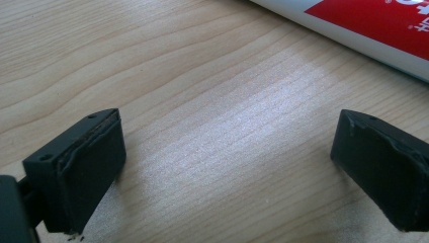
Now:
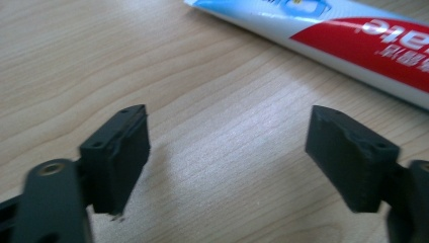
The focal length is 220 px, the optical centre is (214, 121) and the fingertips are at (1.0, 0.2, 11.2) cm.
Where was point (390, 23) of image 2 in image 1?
out of view
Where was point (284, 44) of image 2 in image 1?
[298, 19]
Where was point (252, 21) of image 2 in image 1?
out of view
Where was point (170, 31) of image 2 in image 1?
[168, 4]
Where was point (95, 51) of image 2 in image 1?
[81, 24]
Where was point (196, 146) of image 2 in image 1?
[196, 133]
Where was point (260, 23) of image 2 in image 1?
out of view
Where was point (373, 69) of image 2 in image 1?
[406, 49]
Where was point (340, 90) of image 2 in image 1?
[360, 74]
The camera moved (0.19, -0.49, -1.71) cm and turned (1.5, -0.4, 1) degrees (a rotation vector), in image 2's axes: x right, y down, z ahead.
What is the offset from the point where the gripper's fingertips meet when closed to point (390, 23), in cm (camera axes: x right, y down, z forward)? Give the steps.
In image 1: out of view, so can't triangulate
Depth ~ 11.3 cm
Right of the camera = (x - centre x) * depth / focal length = (390 - 214) * 11.3 / 220 = 9.0 cm
Down from the camera = (y - centre y) * depth / focal length = (23 - 121) * 11.3 / 220 = -5.0 cm
Offset = (right, down, depth) - fingertips = (9.0, -5.0, 11.3) - (1.0, 0.2, 11.2) = (8.0, -5.2, 0.1) cm
Between the fingers? no
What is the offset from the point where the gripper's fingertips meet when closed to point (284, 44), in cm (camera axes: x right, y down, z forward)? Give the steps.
In image 1: (298, 19)
Lens distortion: small
Without the rotation = (298, 19) rotated by (-1.5, 0.4, -1) degrees = (297, 24)
Disparity in y = 24 - 44 = -20 px
Pixels from centre = 24 - 121 = -97 px
Depth = (focal length * move down - pixels from centre * move ahead) / disparity = (220 * (-0.49) - (-97) * (-1.71)) / (-20) = (-107.8 - 165.87) / (-20) = -273.67 / (-20) = 13.7 cm
Right of the camera = (x - centre x) * depth / focal length = (284 - 214) * 13.7 / 220 = 4.4 cm
Down from the camera = (y - centre y) * depth / focal length = (44 - 121) * 13.7 / 220 = -4.8 cm
Offset = (right, down, depth) - fingertips = (4.4, -4.8, 13.7) - (1.0, 0.2, 11.2) = (3.4, -5.0, 2.5) cm
Between the fingers? no
